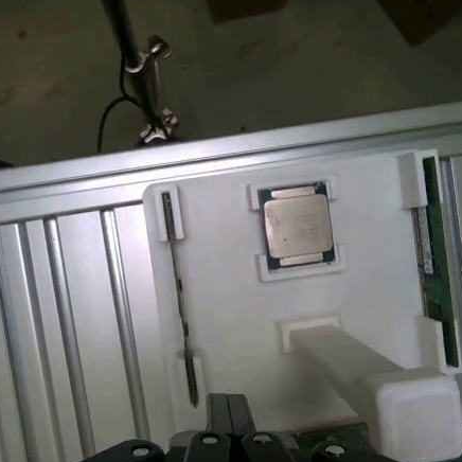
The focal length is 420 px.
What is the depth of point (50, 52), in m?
1.129
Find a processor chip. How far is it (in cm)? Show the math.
Position in the image: (297, 218)
Edges: (292, 188), (302, 263)
Size in pixels = √((302 - 292)² + (263 - 188)²) = 76 px
True size ≈ 5.0 cm
Distance from the camera = focal length × true size / size in pixels = 420 × 5.0 / 76 = 27.6 cm
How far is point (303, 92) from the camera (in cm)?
114.1
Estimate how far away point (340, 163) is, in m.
0.283
